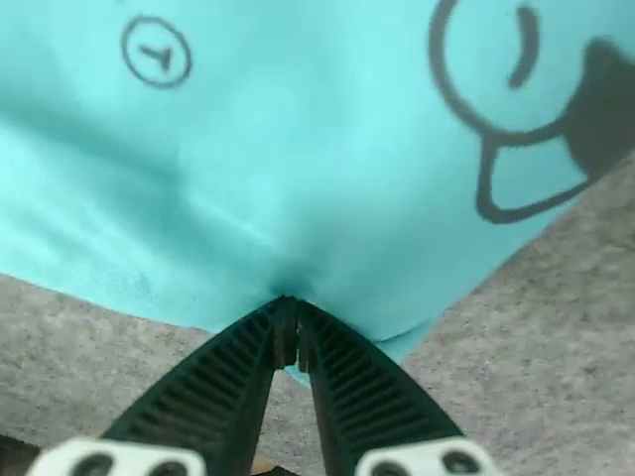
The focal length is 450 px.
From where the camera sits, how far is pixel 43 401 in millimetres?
171

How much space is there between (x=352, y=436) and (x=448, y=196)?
60 millimetres

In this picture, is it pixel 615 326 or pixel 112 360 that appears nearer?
pixel 615 326

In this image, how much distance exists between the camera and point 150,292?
0.130 meters

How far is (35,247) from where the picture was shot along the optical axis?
12.2cm

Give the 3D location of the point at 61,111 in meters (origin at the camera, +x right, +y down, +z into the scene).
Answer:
(-0.061, -0.029, 0.103)

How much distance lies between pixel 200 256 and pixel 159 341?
4.2 centimetres

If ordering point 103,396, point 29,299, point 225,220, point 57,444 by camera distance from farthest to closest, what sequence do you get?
1. point 57,444
2. point 103,396
3. point 29,299
4. point 225,220

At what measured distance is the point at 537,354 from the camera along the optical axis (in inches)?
5.37

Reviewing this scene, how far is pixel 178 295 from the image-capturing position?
0.130m

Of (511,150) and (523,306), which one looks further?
(523,306)

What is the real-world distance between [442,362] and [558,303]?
0.127 feet

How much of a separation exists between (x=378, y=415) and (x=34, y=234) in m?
0.101

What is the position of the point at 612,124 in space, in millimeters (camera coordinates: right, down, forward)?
(62, -25, 97)

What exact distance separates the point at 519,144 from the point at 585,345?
7.0 cm

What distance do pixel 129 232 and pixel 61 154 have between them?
0.082 ft

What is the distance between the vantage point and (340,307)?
127 millimetres

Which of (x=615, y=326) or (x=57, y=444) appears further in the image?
(x=57, y=444)

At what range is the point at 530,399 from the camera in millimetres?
148

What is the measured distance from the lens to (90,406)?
0.170 metres

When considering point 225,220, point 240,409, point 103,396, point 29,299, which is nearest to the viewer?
point 240,409

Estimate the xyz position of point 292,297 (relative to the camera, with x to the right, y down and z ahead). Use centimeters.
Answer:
(-1.0, 1.7, 12.7)

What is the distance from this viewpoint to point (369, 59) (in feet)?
0.305
